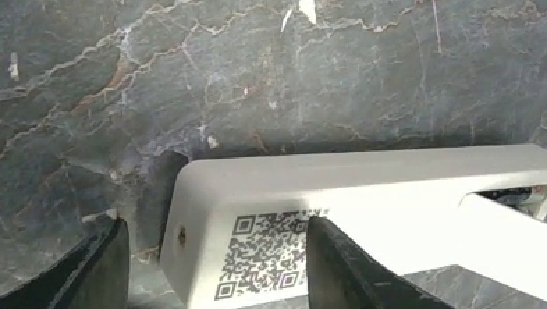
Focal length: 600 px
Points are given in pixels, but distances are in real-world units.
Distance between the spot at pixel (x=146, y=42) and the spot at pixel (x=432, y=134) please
About 0.108 m
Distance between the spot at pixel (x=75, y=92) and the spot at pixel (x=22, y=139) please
About 0.015 m
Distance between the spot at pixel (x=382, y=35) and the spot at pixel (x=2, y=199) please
About 0.112 m
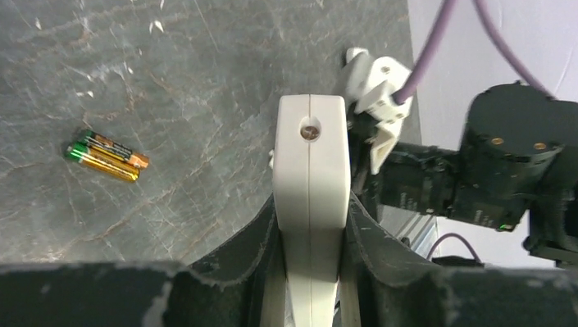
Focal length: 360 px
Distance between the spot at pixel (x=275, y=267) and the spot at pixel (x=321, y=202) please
About 0.022 m
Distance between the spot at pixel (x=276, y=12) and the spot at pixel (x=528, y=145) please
About 0.272 m
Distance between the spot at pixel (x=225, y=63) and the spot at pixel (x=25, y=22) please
About 0.140 m
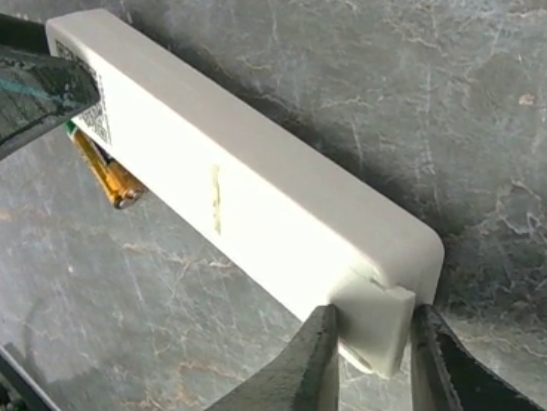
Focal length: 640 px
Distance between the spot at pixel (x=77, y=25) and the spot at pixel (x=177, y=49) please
About 0.031 m
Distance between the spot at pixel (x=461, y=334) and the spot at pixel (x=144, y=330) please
About 0.193 m
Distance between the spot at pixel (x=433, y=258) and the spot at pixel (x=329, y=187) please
About 0.029 m
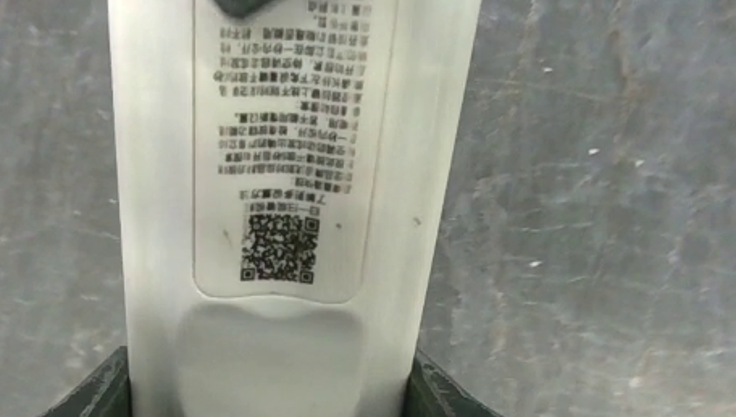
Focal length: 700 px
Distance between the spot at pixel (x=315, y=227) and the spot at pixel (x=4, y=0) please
About 0.530 m
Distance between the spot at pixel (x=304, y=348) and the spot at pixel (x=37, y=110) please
About 0.444 m
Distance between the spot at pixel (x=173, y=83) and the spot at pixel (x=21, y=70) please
About 0.474 m
